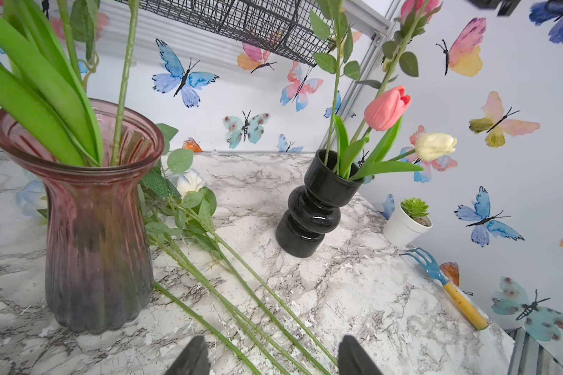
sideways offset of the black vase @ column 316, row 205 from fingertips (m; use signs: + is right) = +0.083
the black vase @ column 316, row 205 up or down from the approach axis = down
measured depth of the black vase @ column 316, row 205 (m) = 0.417
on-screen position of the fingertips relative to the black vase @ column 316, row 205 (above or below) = below
